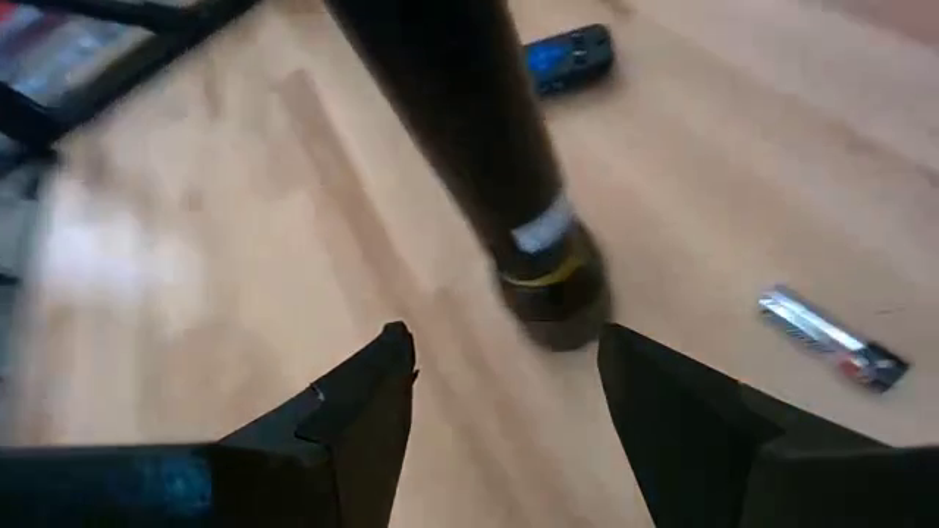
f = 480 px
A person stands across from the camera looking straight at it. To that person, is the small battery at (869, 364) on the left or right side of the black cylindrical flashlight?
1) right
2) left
2

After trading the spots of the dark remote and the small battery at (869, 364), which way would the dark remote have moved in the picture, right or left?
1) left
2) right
2

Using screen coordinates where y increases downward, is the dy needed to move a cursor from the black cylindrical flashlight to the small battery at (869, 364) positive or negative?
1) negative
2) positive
2

